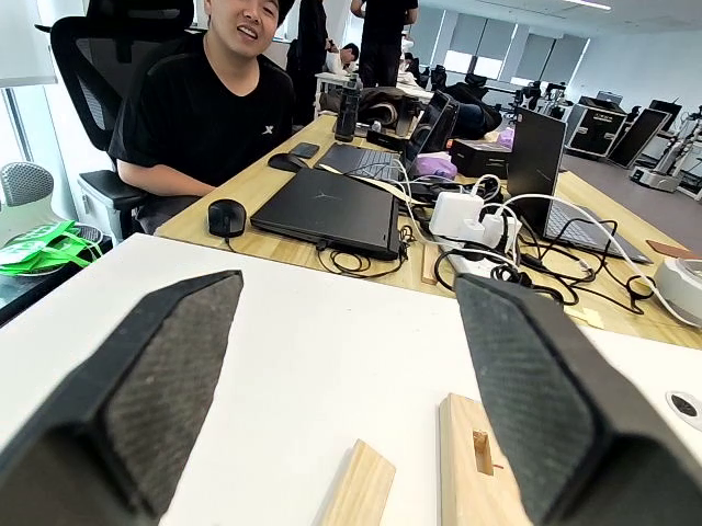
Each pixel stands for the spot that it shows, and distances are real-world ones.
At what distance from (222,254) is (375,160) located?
712 millimetres

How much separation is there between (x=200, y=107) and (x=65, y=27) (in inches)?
15.10

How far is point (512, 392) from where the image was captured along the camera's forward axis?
0.224ft

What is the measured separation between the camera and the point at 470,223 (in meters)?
0.576

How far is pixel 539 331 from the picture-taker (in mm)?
61

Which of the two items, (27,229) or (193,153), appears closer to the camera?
(193,153)

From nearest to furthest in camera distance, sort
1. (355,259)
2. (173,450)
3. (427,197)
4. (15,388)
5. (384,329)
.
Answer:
(173,450) < (15,388) < (384,329) < (355,259) < (427,197)

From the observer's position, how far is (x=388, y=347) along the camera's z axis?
379mm

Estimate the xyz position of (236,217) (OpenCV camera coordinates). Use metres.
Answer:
(-0.181, -0.088, 0.536)

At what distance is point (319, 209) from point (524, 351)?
1.917 feet

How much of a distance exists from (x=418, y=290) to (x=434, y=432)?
0.766 ft

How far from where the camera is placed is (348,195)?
712 millimetres

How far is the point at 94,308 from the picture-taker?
0.353m

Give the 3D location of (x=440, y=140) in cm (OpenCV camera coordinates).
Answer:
(28.8, -41.2, 104.6)

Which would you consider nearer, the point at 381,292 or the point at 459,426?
the point at 459,426

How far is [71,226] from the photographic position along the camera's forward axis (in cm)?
147.7

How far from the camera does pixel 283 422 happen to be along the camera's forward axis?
0.934 ft

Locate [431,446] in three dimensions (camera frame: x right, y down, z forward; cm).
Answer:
(7.2, 15.3, 29.1)

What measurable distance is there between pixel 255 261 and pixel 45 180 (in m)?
1.400

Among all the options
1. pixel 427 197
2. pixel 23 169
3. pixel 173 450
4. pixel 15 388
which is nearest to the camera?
pixel 173 450

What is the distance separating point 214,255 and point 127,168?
1.810 ft

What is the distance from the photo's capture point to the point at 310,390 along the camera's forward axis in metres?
0.315

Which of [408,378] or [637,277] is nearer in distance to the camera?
[408,378]
